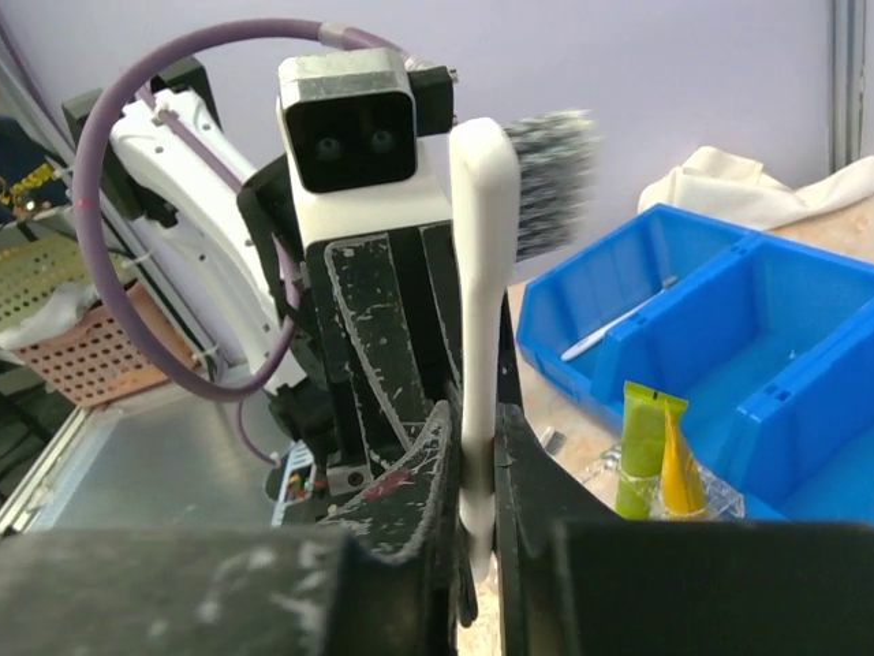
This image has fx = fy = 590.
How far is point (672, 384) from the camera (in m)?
0.59
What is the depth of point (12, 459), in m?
2.45
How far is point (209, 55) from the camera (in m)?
0.71
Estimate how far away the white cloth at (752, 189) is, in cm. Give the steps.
Physical size ≈ 28.5 cm
Edges: (651, 184), (871, 195)
Size in pixels = √((871 − 651)² + (195 − 184)²) = 220 px
Distance from the camera = focal length × physical size ÷ size in pixels = 590 × 28.5 ÷ 220 = 76.4 cm
